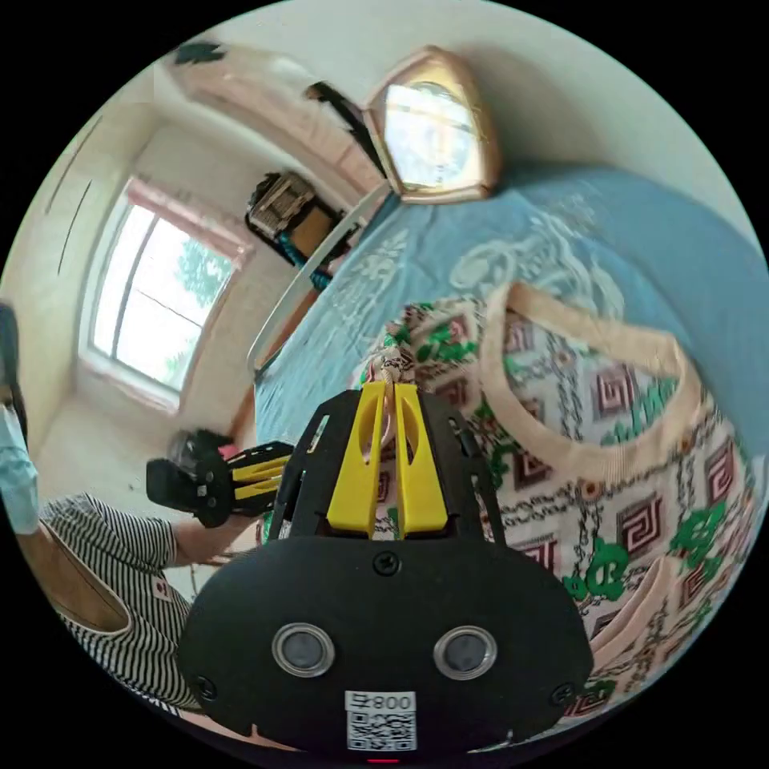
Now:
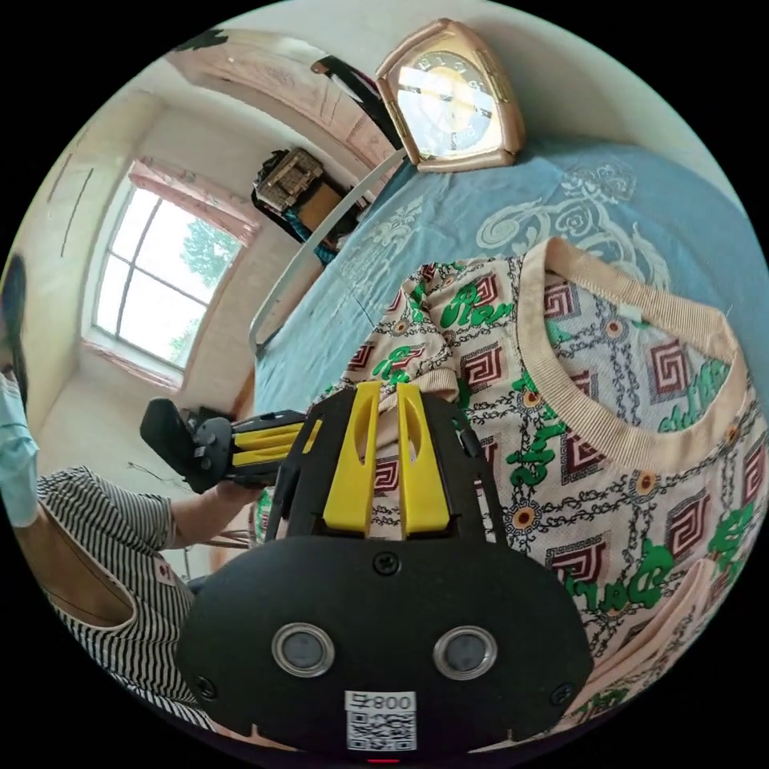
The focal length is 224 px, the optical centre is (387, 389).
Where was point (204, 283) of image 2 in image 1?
[198, 303]
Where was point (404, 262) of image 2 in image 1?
[389, 298]
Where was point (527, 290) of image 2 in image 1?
[489, 329]
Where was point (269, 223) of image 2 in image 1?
[262, 245]
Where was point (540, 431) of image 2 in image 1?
[496, 449]
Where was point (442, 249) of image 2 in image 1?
[421, 288]
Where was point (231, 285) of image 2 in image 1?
[225, 308]
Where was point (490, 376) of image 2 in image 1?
[457, 405]
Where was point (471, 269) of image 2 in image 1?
[444, 309]
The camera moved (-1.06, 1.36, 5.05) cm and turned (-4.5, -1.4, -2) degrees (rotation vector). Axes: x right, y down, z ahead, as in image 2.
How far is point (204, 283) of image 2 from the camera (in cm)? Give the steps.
In image 1: (198, 303)
Lens distortion: too large to triangulate
Estimated depth: about 233.9 cm
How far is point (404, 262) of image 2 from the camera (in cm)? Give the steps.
In image 1: (389, 298)
Lens distortion: too large to triangulate
Estimated depth: about 38.0 cm
